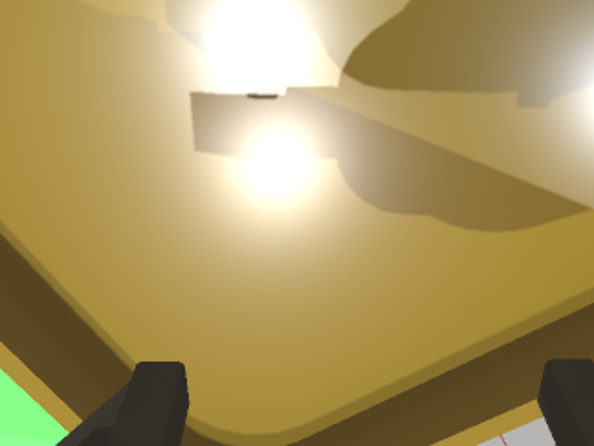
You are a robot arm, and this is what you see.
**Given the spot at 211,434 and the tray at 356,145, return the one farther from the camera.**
spot at 211,434

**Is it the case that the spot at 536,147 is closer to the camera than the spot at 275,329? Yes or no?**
Yes

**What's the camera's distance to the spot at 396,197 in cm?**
19.6

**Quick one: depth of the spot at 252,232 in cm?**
20.4

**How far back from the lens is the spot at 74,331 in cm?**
22.3

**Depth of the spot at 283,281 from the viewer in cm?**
21.2

